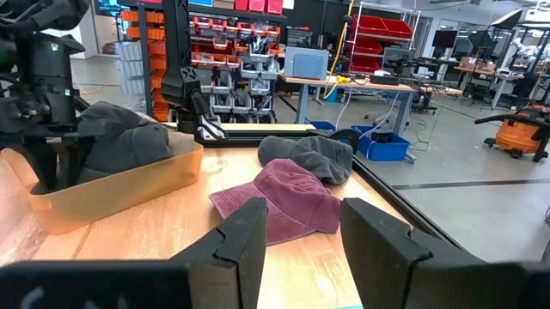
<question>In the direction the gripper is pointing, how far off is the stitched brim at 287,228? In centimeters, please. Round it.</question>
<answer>24</answer>
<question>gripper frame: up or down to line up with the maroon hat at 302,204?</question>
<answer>down</answer>
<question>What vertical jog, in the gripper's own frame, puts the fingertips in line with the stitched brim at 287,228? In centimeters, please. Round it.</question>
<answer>18 down</answer>
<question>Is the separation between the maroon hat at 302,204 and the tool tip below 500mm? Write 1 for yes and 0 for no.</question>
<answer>1</answer>
